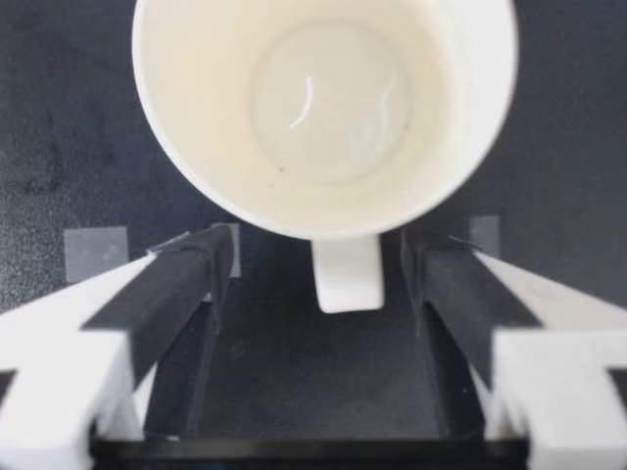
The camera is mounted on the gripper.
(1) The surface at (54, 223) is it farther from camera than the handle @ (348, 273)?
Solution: yes
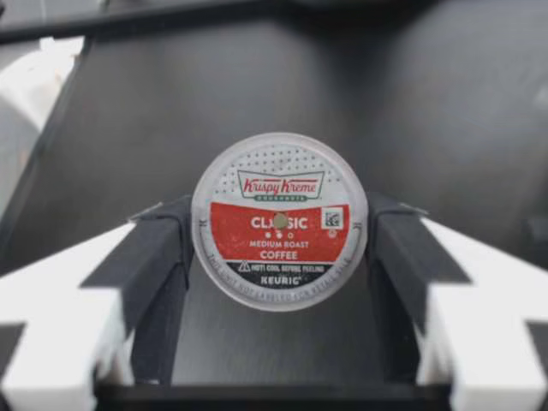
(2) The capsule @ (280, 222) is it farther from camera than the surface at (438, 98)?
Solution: no
